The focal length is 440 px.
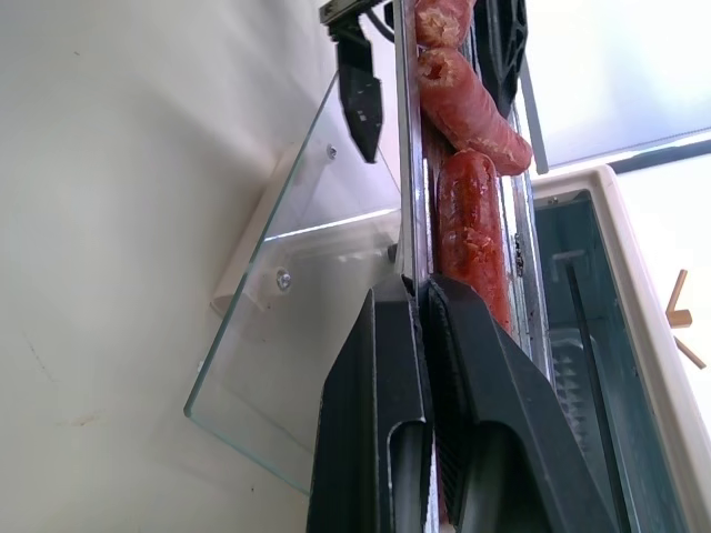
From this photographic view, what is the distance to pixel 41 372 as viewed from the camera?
0.13 metres

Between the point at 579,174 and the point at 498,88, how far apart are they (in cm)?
17.5

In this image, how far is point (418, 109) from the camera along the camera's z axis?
11.6cm

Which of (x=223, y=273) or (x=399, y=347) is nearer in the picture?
(x=399, y=347)

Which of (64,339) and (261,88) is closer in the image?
(64,339)

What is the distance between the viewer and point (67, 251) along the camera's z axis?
0.15m

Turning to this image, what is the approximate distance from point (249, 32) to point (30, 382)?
0.791 feet

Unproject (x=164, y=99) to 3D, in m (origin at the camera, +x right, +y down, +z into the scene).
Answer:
(-0.087, -0.079, 0.204)

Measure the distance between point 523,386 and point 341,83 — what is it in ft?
0.72

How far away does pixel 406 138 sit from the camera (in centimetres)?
10.9

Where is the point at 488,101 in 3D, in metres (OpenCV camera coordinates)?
(0.040, -0.048, 0.127)

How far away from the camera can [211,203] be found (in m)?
0.22

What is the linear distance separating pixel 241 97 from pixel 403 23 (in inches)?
6.53

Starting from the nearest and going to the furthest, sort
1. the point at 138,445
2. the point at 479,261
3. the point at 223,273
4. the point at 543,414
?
the point at 543,414 → the point at 479,261 → the point at 138,445 → the point at 223,273

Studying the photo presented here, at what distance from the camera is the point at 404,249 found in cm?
9.8

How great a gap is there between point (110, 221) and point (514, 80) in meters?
0.16

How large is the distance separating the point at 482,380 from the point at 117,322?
0.14 meters

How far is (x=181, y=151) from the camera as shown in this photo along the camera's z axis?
20.7cm

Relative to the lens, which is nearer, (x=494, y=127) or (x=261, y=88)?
(x=494, y=127)

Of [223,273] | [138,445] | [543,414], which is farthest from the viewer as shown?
[223,273]

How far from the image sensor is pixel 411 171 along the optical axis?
0.345ft

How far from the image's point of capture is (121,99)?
7.12 inches

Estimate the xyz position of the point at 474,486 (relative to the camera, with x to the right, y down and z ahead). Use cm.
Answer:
(1.8, 3.1, 6.1)
